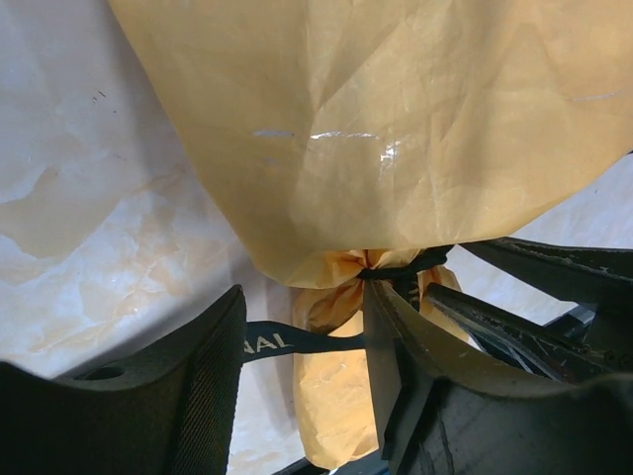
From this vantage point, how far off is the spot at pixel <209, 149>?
9.2 cm
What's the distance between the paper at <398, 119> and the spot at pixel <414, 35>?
1.6 cm
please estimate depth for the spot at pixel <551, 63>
9.0 cm
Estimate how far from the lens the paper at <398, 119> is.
8.7 cm
